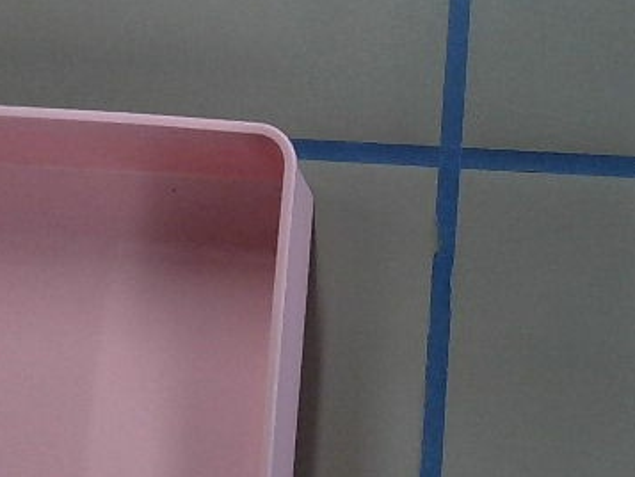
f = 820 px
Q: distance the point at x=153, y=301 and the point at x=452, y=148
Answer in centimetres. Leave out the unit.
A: 16.2
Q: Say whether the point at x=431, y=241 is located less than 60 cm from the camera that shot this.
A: Yes.
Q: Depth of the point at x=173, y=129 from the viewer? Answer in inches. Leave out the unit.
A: 12.1
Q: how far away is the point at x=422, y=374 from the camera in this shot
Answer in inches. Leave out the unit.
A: 15.4
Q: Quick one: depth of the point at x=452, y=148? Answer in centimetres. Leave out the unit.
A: 39.1
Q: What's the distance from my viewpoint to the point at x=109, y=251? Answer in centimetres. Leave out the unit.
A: 41.0
